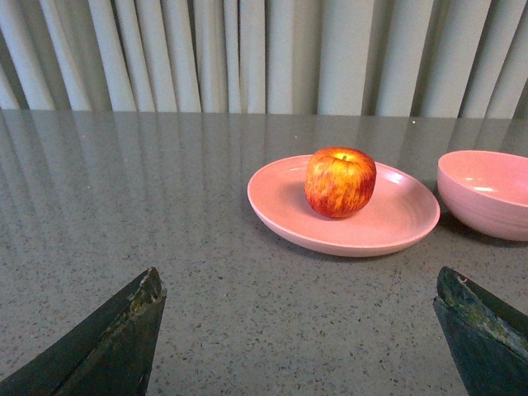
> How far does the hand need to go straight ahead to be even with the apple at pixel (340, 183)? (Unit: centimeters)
19.6 centimeters
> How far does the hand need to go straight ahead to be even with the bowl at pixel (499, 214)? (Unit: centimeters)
16.2 centimeters
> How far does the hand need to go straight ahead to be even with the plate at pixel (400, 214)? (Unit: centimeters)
21.9 centimeters
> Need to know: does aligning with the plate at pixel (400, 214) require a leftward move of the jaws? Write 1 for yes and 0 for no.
0
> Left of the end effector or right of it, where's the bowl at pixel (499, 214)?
right
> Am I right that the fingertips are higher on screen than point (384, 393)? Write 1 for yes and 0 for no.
1
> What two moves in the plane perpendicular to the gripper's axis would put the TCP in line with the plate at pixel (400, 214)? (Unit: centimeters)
13.7 centimeters to the right; 11.7 centimeters down
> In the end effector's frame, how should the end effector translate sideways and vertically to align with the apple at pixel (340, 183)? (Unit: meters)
0.062 meters to the right; 0.068 meters down
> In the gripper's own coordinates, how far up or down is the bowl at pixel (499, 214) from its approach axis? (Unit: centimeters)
8.1 centimeters down
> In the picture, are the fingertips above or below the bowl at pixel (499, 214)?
below
